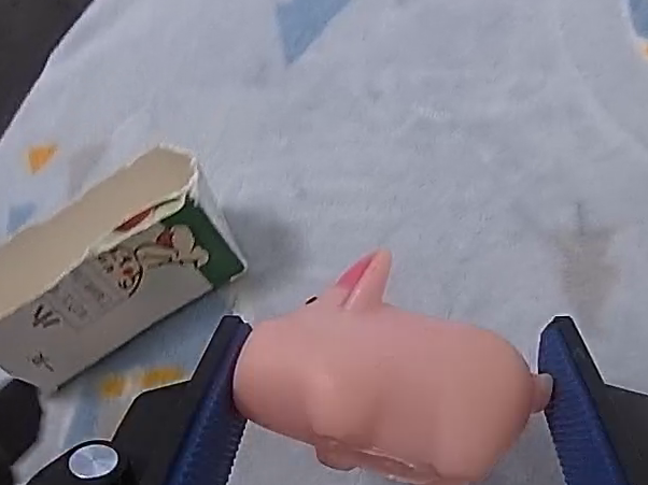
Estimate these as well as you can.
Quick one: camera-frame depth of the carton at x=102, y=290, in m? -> Around 0.166 m.
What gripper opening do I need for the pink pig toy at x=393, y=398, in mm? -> Looks like 43 mm.
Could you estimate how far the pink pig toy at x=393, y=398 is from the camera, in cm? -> Roughly 9.9 cm from the viewpoint.
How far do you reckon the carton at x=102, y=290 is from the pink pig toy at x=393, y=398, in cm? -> Approximately 10.4 cm.
